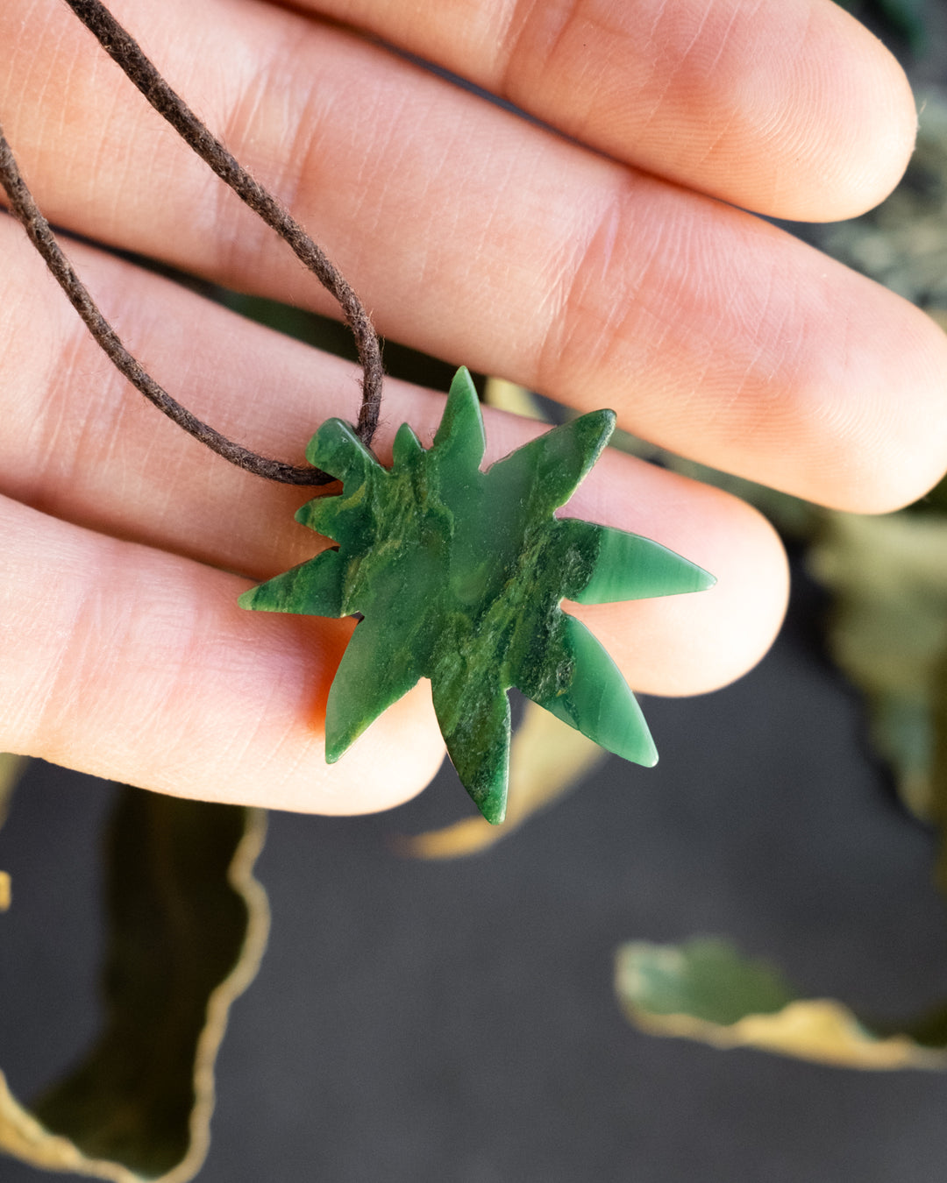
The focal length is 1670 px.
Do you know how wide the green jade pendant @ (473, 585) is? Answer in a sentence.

The width across the green jade pendant @ (473, 585) works out to 1.4 inches.

